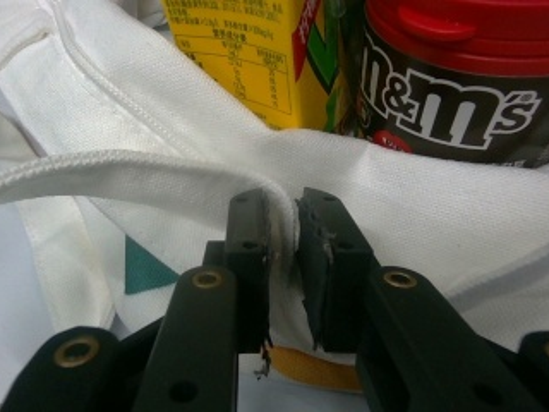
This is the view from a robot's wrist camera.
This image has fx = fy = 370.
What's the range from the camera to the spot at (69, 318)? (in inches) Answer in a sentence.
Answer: Judging by eye, the spot at (69, 318) is 4 in from the camera.
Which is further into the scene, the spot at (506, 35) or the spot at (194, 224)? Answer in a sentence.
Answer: From the camera's viewpoint, the farther of the spot at (506, 35) and the spot at (194, 224) is the spot at (194, 224).
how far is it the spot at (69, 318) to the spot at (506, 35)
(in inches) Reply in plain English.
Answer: Straight-line distance, the spot at (69, 318) to the spot at (506, 35): 5 in.
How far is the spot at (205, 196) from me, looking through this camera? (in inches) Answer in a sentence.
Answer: The spot at (205, 196) appears at a camera distance of 4 in.
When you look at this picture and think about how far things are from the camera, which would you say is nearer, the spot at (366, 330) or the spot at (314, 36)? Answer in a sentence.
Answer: In the depth comparison of the spot at (366, 330) and the spot at (314, 36), the closer one is the spot at (366, 330).
